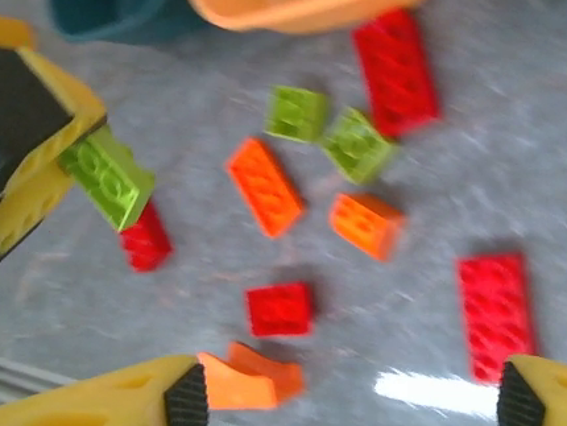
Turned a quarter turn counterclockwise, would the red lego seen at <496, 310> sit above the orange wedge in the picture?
yes

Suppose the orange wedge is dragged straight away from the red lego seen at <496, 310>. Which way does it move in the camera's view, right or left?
left

